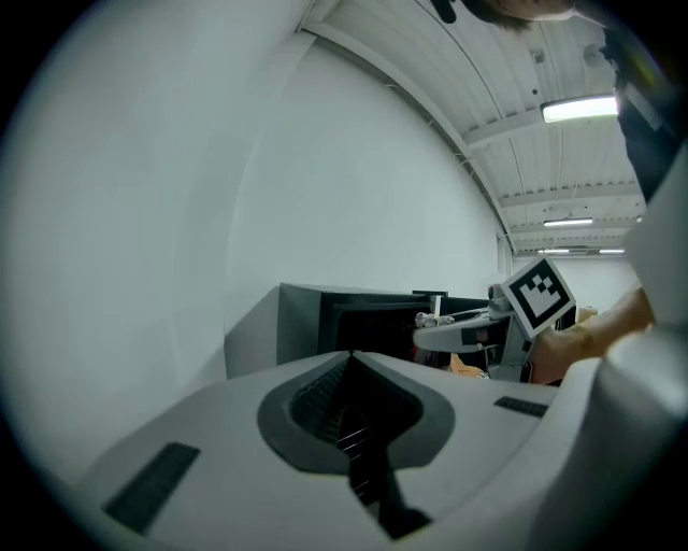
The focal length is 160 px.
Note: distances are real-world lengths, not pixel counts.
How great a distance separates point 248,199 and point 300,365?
0.591 meters

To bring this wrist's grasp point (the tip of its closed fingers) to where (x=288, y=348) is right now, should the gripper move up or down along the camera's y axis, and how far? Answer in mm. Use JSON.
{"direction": "down", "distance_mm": 152}

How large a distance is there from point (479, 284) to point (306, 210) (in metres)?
2.344

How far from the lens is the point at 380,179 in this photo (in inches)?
32.56

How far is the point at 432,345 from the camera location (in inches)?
7.51

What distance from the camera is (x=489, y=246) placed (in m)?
2.193

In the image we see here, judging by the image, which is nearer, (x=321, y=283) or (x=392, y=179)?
(x=321, y=283)

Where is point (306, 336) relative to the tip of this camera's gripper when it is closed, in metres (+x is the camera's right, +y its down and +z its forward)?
(-0.083, 0.070, 0.187)

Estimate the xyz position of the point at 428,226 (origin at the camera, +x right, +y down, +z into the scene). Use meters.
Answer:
(0.595, -0.331, 1.081)

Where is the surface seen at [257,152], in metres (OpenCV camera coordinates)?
(-0.332, -0.452, 0.486)

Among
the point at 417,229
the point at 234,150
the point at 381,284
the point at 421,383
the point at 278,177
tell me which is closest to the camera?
the point at 421,383

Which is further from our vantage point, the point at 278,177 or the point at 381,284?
the point at 381,284

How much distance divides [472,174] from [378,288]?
252.6 cm

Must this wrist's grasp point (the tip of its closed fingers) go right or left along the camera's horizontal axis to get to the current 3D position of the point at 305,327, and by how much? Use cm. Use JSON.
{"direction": "left", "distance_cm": 8.6}

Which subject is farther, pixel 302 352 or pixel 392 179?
pixel 392 179

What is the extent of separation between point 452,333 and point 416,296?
24.2 cm

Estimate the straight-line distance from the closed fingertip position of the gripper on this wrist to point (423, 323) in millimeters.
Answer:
160

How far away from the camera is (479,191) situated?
2.058m

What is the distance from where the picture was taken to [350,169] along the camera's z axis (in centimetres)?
72.2

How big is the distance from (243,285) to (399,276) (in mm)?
762

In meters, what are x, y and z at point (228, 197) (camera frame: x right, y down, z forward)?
(-0.360, -0.230, 0.411)

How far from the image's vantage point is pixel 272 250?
0.541 m

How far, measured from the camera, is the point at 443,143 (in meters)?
1.392

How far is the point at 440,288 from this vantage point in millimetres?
1167

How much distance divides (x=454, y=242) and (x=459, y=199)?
1.925 ft

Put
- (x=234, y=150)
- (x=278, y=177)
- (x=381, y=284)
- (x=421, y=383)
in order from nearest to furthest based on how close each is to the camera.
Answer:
(x=421, y=383), (x=234, y=150), (x=278, y=177), (x=381, y=284)

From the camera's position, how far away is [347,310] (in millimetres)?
285
